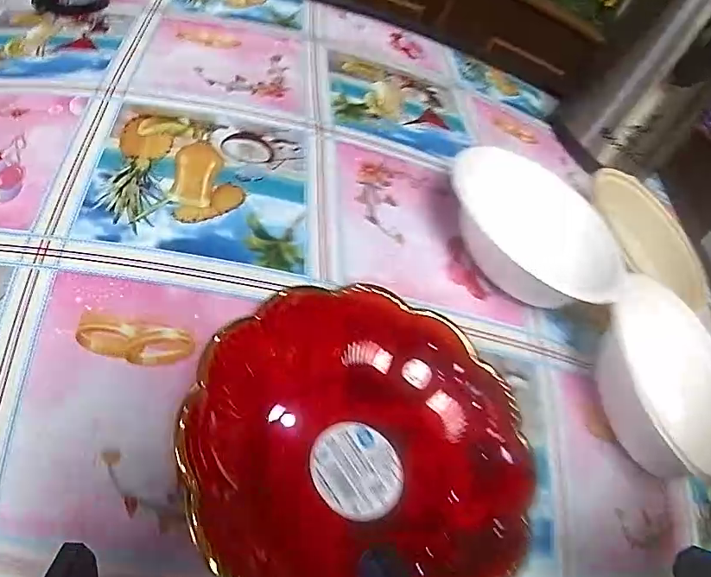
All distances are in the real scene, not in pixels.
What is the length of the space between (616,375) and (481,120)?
0.929ft

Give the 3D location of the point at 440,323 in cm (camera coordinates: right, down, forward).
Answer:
(4.2, 1.6, 26.2)

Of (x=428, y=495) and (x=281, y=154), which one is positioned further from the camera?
(x=281, y=154)

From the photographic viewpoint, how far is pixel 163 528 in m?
0.182

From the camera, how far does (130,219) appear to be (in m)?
0.263

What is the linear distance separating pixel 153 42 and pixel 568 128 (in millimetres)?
411

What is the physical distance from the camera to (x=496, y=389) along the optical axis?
0.838 ft

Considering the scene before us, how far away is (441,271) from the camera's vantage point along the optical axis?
32.8 cm

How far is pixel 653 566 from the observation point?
27.5 cm

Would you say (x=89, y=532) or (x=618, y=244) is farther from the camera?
(x=618, y=244)

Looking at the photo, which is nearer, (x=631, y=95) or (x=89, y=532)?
(x=89, y=532)

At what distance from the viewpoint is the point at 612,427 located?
30.7 cm

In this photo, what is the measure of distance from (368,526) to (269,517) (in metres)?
0.046

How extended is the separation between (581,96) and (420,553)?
19.35 inches

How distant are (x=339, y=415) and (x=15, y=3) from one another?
0.470m

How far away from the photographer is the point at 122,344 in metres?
0.221

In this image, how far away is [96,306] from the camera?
227 millimetres

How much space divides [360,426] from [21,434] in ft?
0.501

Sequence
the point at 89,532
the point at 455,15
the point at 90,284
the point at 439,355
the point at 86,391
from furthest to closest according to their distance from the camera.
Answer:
the point at 455,15, the point at 439,355, the point at 90,284, the point at 86,391, the point at 89,532

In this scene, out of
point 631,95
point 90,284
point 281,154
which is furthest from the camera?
point 631,95

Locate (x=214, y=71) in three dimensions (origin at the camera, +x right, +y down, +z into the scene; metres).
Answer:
(-0.097, -0.172, 0.378)

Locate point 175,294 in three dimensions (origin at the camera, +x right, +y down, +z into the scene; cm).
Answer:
(-8.6, 0.1, 24.6)

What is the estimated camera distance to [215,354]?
20.5 cm
